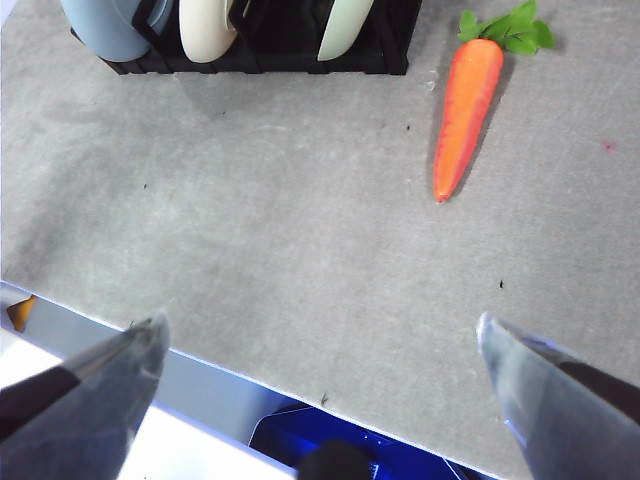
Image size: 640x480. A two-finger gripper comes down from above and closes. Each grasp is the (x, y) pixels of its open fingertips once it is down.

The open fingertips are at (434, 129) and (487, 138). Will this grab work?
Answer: Yes

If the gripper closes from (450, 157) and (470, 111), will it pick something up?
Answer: No

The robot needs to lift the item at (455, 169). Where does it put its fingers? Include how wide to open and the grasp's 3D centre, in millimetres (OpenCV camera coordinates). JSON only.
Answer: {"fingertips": [[430, 126], [493, 135]], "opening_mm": 54, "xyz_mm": [113, -92, 384]}

